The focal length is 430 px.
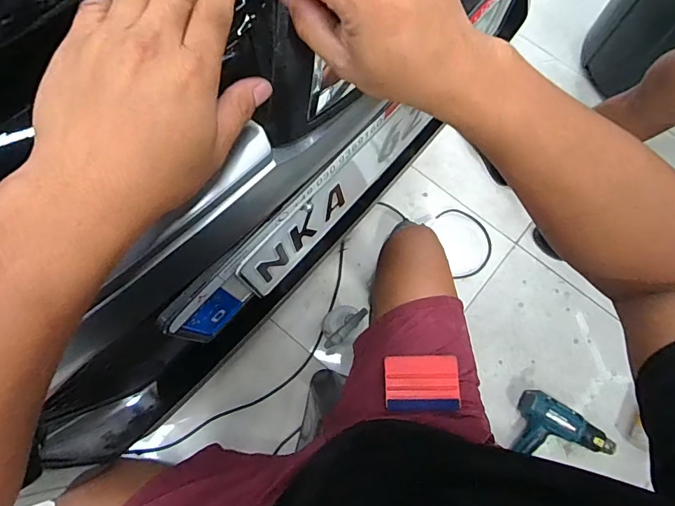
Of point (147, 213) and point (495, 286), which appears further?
point (495, 286)

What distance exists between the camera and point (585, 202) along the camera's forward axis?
0.917ft

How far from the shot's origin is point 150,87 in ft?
0.666

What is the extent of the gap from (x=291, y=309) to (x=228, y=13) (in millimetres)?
954

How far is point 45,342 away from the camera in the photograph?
0.196 metres

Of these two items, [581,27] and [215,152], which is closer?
[215,152]

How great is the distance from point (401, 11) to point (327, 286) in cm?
96.1

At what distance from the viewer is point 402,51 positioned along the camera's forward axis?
0.229 m

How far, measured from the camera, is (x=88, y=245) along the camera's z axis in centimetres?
19.4

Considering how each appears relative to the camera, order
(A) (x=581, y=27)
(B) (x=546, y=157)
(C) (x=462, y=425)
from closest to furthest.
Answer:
(B) (x=546, y=157)
(C) (x=462, y=425)
(A) (x=581, y=27)

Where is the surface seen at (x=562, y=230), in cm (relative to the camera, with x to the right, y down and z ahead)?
(16.2, -1.6, 30.9)

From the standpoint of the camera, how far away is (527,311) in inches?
45.09

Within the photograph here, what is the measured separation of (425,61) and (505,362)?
1.039 metres

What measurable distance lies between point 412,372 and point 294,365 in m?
0.571

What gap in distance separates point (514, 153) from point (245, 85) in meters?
0.173

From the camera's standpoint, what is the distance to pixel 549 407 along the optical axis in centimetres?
103.1

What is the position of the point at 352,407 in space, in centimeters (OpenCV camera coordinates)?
(2.1, 21.9, 61.0)

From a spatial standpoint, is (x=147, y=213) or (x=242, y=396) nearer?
(x=147, y=213)

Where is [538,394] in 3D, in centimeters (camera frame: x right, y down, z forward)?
(48.6, 34.3, 104.2)

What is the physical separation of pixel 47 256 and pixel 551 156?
0.279 meters

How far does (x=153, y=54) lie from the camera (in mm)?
205

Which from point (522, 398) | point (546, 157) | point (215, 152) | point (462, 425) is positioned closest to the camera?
point (215, 152)

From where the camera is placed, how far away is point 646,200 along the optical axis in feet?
0.893
